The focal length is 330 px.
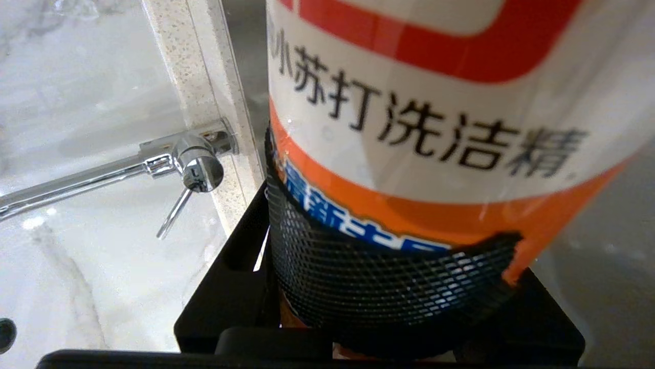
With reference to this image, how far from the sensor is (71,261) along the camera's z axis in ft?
1.497

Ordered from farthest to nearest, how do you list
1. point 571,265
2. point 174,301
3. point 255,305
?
point 174,301
point 571,265
point 255,305

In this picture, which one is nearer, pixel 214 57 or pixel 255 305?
pixel 255 305

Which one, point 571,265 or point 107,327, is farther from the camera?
point 107,327

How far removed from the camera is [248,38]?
34.1cm

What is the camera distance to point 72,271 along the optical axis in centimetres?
46.3

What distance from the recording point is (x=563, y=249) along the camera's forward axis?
0.326 metres

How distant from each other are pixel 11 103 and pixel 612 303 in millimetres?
634

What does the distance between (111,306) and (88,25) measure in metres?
0.403

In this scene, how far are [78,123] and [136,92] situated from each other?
75 millimetres

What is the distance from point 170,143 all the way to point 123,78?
96mm

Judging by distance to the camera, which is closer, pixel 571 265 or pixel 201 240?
pixel 571 265

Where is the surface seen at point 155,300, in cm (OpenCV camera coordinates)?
(-29.0, 18.7, 55.4)

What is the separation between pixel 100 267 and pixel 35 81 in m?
0.263

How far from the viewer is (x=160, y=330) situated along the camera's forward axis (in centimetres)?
58.6

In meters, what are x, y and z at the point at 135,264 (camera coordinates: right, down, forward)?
(-0.298, 0.116, 0.508)

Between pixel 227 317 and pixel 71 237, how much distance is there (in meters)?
0.492

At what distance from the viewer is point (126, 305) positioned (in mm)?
529

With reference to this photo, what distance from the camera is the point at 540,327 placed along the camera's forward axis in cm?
7.4

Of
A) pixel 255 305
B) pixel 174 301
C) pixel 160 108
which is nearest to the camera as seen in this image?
pixel 255 305

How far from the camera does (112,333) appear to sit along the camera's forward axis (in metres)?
0.537

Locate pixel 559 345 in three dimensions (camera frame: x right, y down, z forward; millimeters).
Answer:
(50, 34, 71)

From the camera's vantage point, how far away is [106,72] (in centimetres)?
38.3
